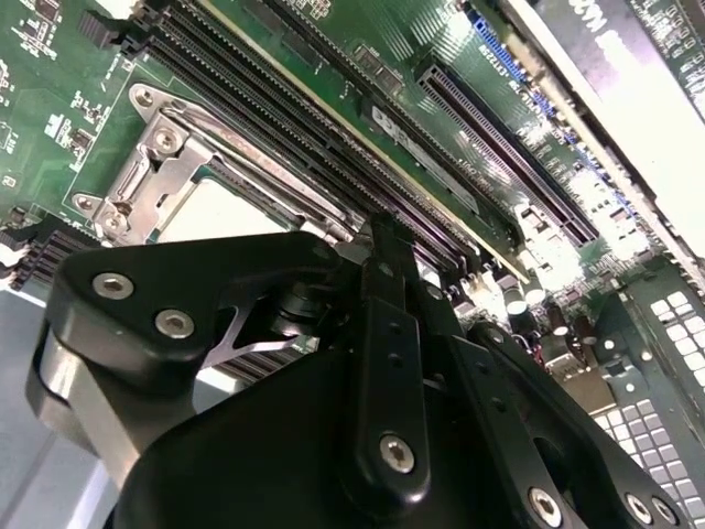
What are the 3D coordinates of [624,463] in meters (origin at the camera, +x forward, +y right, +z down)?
(0.086, 0.055, 0.040)

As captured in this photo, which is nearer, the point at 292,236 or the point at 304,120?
the point at 292,236

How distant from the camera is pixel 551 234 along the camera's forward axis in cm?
16.8

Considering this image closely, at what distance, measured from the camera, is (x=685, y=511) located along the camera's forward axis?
14.9cm

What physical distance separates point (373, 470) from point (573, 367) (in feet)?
0.563

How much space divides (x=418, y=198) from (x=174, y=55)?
0.092 m

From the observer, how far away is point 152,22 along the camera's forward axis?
0.117 m

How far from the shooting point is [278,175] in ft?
0.512

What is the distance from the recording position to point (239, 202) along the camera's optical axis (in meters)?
0.157

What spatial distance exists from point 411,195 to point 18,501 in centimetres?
18.2

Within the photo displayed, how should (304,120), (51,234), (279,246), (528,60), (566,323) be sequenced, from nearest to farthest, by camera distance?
(528,60)
(279,246)
(304,120)
(51,234)
(566,323)

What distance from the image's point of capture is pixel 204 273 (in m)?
0.087

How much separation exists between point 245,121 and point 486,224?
8.4 cm

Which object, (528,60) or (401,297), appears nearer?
(528,60)

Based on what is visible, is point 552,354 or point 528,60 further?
point 552,354

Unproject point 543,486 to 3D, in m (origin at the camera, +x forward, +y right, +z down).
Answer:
(0.068, 0.030, 0.036)

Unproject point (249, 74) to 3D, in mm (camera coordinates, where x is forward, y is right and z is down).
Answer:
(130, -30, -56)

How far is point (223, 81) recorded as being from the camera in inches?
5.19

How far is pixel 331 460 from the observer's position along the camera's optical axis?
6.7 cm

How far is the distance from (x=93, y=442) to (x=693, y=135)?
11.0cm

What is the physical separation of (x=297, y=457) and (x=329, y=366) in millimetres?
22

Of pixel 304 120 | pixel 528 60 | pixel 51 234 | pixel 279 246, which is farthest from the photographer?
pixel 51 234

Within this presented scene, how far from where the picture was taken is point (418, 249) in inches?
6.70
